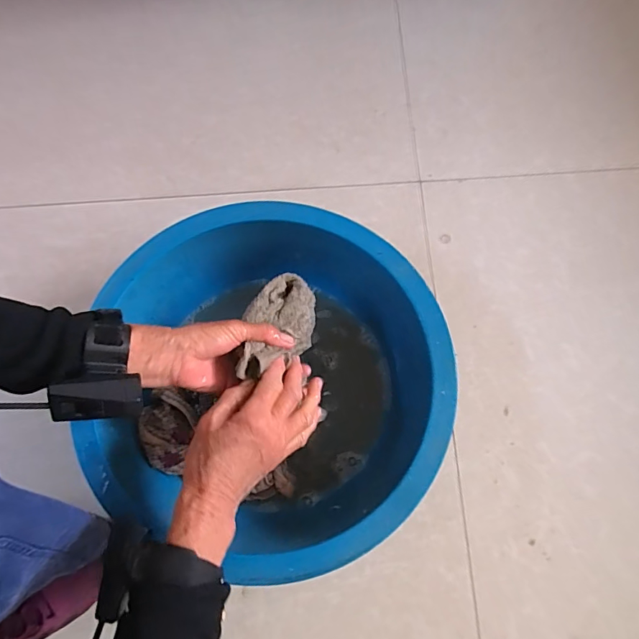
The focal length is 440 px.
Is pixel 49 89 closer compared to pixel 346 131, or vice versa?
pixel 346 131

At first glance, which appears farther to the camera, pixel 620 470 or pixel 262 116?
pixel 262 116

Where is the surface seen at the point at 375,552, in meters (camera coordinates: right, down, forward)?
(0.065, 0.271, 0.505)

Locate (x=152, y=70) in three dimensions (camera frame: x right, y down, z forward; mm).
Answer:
(-280, -414, 752)

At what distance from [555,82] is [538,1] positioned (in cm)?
14.6

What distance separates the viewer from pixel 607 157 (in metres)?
0.650

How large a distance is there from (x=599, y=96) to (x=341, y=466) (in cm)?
64.5

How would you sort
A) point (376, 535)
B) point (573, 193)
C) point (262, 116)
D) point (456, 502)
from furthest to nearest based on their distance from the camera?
point (262, 116) > point (573, 193) > point (456, 502) > point (376, 535)

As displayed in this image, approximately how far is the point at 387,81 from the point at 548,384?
50.5 centimetres

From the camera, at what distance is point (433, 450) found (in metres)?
0.430

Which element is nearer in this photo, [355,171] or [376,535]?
[376,535]

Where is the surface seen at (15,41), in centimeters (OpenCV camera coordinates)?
(-54.0, -49.2, 78.9)

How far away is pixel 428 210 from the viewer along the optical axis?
0.646 m

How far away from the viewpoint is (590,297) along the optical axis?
0.585 meters

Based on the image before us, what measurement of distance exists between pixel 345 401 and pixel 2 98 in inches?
30.91

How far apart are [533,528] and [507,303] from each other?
27.5 centimetres

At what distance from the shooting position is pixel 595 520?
0.509m

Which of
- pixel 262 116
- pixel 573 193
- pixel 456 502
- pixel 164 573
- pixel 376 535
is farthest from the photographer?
pixel 262 116

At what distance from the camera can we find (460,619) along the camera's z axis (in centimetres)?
48.1

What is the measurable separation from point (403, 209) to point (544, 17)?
15.23 inches

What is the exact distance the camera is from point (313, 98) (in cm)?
70.1

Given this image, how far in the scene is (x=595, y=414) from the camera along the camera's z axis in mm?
546

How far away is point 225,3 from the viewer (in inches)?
31.00
